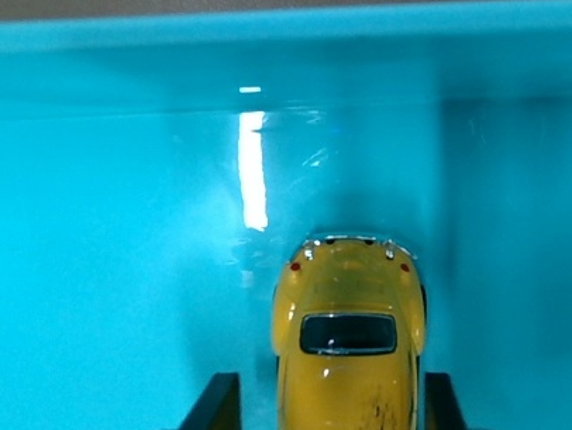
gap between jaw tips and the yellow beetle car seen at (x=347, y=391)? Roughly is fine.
1 inch
